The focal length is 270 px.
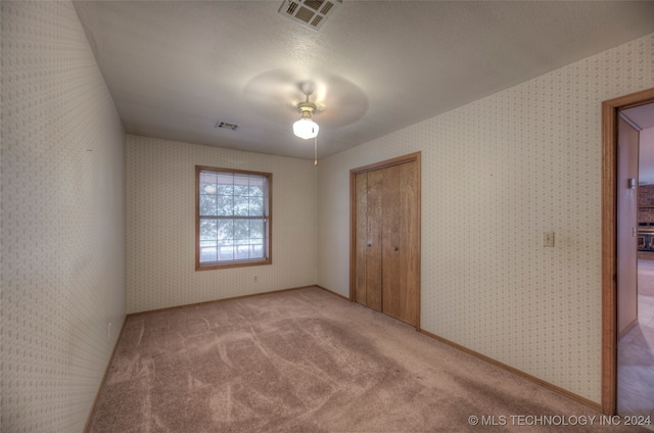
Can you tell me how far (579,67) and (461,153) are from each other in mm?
1030

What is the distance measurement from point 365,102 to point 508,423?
2.78 m

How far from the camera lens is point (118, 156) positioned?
2973mm

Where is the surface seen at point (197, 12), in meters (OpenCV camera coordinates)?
(-0.74, -1.16, 1.53)

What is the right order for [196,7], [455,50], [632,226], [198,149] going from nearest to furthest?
[196,7]
[455,50]
[632,226]
[198,149]

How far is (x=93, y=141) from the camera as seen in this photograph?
194 cm

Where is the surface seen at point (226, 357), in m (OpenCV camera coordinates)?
(-0.97, 1.37, 2.59)

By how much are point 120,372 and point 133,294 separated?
1.68 m

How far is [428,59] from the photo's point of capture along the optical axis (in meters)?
1.96

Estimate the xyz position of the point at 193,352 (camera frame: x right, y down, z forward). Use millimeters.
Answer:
(-1333, 1363, 2684)

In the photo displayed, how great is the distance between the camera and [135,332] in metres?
3.15

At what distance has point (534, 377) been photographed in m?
2.21

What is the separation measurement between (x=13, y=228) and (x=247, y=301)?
3.63 metres

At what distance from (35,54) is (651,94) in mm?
3299

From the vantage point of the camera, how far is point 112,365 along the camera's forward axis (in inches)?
95.8

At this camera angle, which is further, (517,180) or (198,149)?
(198,149)

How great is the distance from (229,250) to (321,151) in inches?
90.6

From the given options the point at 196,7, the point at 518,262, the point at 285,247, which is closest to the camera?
the point at 196,7

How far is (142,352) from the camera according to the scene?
8.75 feet

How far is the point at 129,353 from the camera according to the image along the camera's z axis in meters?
2.64

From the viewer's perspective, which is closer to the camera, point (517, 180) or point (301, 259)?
point (517, 180)

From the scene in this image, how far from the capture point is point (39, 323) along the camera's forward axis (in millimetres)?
1109

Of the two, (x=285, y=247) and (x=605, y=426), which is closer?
(x=605, y=426)
